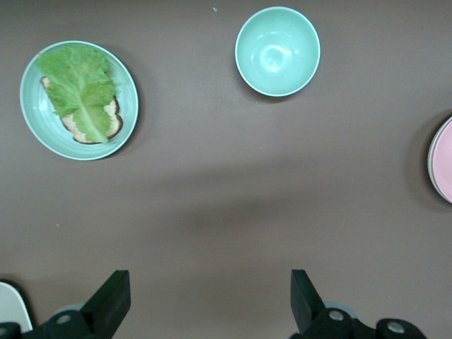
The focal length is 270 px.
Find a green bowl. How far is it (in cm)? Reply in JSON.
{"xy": [277, 44], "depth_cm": 46.5}
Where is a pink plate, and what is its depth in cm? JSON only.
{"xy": [440, 153], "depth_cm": 49.8}
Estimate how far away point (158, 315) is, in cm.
56.0
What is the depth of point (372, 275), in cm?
55.0
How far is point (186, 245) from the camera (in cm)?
53.5
